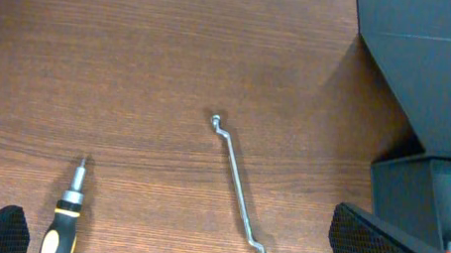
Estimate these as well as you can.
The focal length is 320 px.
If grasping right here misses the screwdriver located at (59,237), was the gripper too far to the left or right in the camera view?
Right.
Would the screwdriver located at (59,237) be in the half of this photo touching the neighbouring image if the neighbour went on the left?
Yes.
